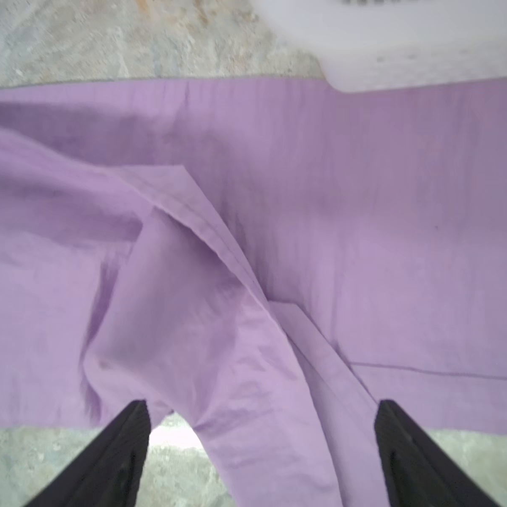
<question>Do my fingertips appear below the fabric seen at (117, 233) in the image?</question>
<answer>Yes.</answer>
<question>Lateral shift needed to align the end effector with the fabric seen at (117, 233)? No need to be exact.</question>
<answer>The arm's lateral step to align the jaws with the fabric seen at (117, 233) is 10 cm left.</answer>
